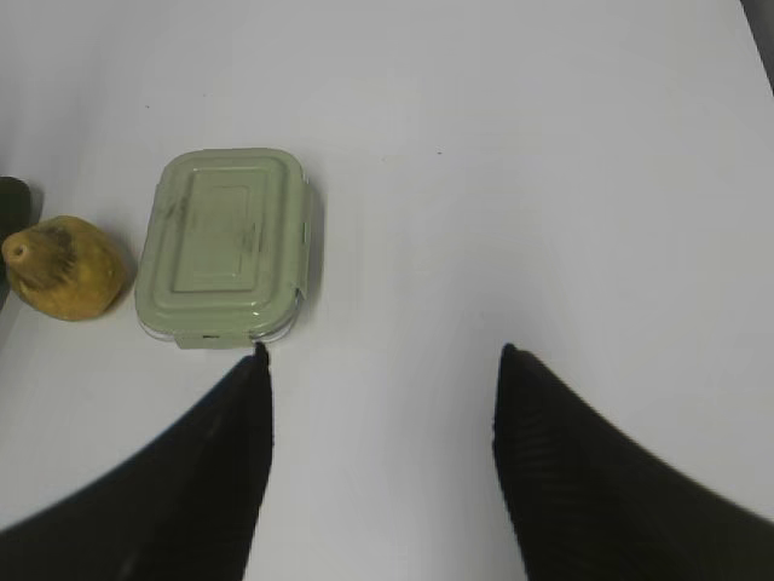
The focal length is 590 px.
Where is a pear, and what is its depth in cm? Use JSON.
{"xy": [64, 266], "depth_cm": 37.8}
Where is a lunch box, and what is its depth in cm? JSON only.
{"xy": [227, 247], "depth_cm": 38.4}
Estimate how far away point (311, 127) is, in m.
0.506
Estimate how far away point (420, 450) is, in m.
0.376
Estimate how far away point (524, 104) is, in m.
0.512
